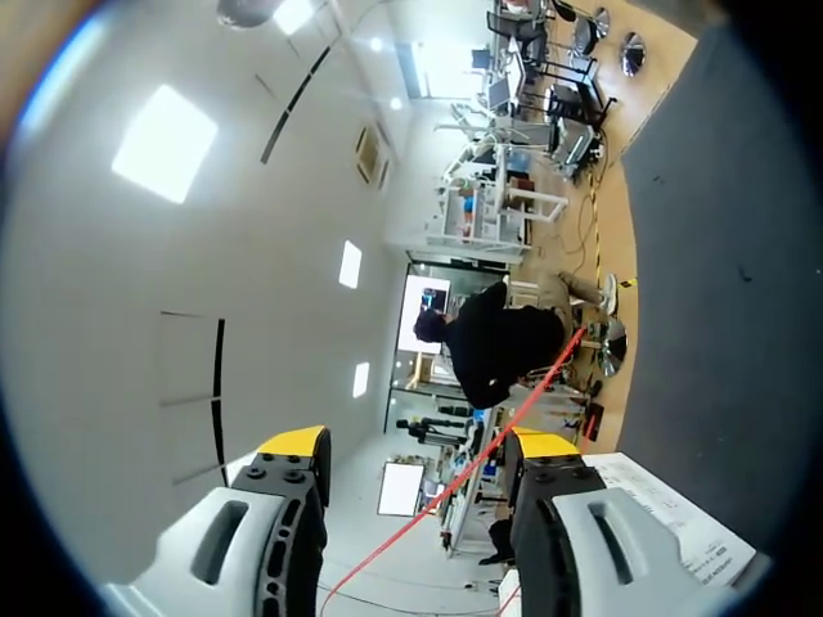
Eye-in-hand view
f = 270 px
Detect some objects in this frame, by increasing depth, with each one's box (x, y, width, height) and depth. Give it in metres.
1. white monitor screen: [378, 463, 46, 54]; 2.095 m
2. white monitor screen: [397, 275, 53, 80]; 2.166 m
3. white metal frame table: [494, 144, 74, 80]; 2.468 m
4. square ceiling light: [338, 240, 23, 49]; 3.662 m
5. square ceiling light: [352, 362, 17, 36]; 4.579 m

